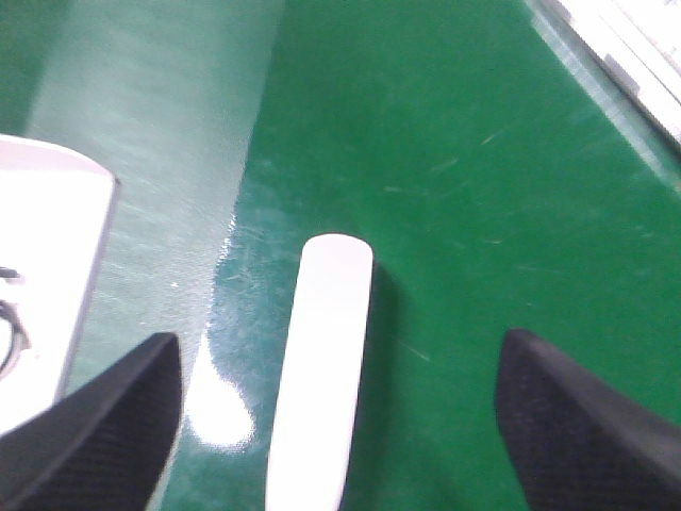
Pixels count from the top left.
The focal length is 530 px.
(1) From this vantage point, how far off is pixel <355, 56>, in millimeters? Number only.
Solution: 386
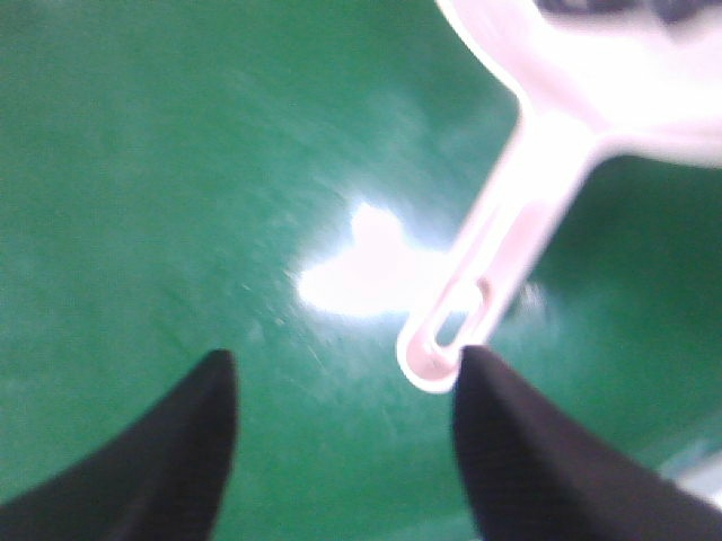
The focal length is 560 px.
(2) From this vantage point, how far off is pixel <531, 497>, in millimeters? Number only.
Solution: 105
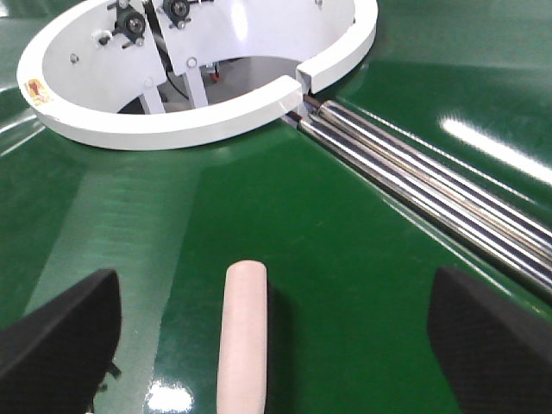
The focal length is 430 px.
(3) From this vantage point, how far off is pixel <437, 303>, in millimeters? Number only.
Solution: 120
